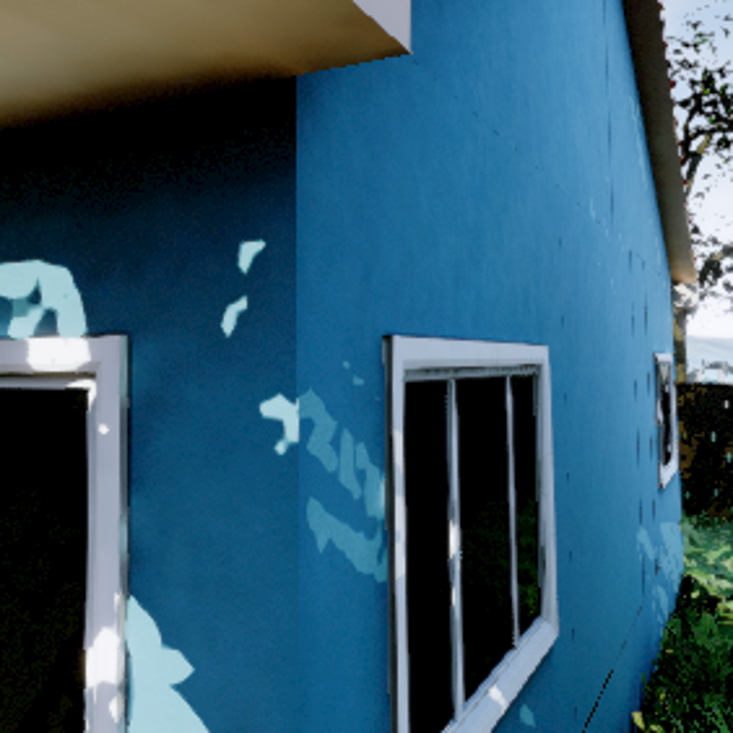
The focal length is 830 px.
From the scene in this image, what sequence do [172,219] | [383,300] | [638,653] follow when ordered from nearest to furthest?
[172,219]
[383,300]
[638,653]

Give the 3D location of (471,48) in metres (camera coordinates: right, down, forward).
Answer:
(0.41, -1.26, 3.19)

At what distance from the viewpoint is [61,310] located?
2219 millimetres

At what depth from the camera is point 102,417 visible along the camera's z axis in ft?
6.96

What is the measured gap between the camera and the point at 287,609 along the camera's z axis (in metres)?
1.94

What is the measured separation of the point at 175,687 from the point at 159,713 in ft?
0.27

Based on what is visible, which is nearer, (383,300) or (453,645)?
(383,300)

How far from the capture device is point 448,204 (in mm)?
2908

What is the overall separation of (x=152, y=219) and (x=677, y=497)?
9.73 metres

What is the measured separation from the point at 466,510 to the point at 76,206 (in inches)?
68.9

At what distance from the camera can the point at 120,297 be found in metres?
2.13

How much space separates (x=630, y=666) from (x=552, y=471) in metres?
3.09

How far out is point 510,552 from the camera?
3609mm

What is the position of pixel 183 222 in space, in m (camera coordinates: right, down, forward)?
(-0.46, -0.37, 2.05)

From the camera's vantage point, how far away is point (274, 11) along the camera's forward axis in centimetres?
154

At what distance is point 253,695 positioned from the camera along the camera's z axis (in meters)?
1.97

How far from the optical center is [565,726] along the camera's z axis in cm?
442

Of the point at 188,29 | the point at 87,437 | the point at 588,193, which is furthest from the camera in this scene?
the point at 588,193

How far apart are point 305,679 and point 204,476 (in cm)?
51

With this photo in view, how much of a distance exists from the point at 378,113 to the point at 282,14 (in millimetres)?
829

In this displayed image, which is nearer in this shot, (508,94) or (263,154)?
(263,154)

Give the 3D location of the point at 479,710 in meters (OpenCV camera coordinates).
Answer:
(0.39, 1.21, 3.10)

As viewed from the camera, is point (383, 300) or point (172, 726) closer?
point (172, 726)
